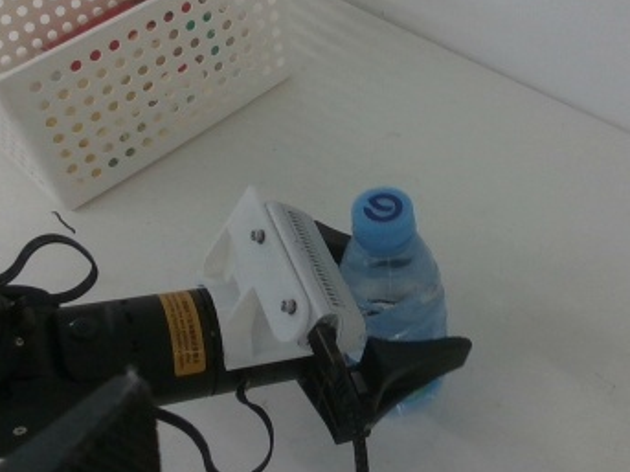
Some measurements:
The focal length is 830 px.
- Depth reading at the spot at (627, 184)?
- 62.0 centimetres
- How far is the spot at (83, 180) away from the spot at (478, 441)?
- 34.4 centimetres
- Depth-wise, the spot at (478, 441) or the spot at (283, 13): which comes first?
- the spot at (478, 441)
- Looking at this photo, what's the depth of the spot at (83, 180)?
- 63.0 centimetres
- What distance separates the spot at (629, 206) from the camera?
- 60.6 centimetres
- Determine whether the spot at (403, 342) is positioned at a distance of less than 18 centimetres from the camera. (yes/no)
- no
